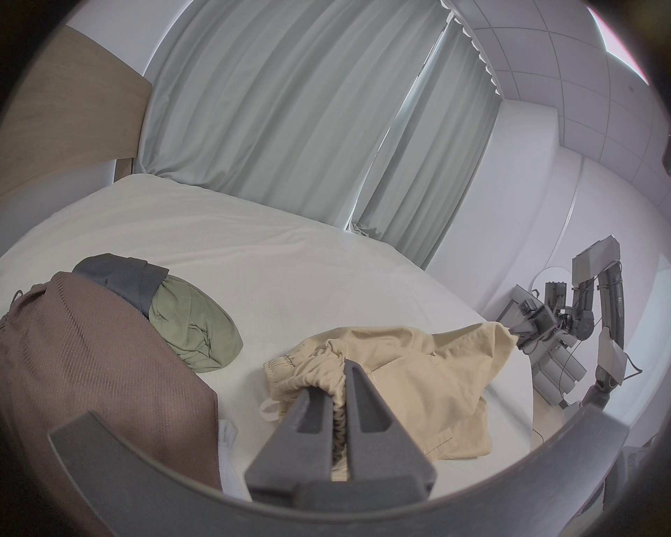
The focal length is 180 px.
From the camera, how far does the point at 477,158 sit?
1.573 m

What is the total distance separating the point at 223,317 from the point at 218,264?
17.8cm

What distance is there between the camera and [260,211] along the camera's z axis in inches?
33.06

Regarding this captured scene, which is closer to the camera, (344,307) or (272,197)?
(344,307)

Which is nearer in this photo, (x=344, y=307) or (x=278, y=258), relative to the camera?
(x=344, y=307)

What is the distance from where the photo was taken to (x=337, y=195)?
122.5 cm

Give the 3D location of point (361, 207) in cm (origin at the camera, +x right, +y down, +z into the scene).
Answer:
(20.5, -47.7, 137.1)

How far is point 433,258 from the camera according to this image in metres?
2.094

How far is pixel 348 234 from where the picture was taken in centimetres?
124.0

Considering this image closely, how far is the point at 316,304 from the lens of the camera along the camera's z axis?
374 millimetres

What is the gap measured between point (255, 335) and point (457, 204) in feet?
7.829

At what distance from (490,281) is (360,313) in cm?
204.9

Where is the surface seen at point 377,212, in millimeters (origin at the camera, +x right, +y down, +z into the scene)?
(342, -457, 1423)

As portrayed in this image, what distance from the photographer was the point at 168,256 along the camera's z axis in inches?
10.78

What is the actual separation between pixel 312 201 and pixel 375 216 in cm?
54.8

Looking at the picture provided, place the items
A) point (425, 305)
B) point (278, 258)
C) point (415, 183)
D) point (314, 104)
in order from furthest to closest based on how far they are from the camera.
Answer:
point (415, 183) → point (314, 104) → point (425, 305) → point (278, 258)

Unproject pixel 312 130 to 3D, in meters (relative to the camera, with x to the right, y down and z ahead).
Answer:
(-0.135, -0.812, 0.900)

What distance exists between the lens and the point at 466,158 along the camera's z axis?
1.508 meters

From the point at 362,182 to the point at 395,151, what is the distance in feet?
1.220

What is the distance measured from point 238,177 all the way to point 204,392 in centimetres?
108.2

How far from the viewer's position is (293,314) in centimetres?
31.8

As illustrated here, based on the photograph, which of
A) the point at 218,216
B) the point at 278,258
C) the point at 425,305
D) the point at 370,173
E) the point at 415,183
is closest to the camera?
the point at 278,258

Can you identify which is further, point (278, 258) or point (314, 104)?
point (314, 104)
